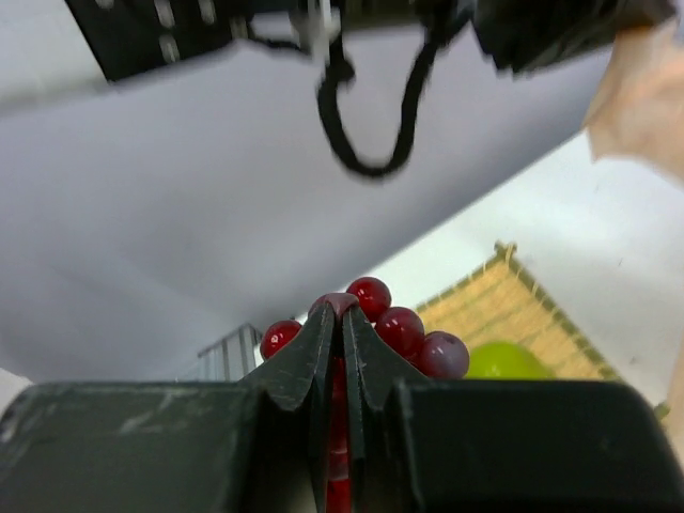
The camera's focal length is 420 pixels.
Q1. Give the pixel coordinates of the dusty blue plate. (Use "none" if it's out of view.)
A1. none

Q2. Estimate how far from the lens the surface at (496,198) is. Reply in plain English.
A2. I'd say 532 millimeters.

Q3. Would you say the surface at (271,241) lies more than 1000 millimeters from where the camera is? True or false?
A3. False

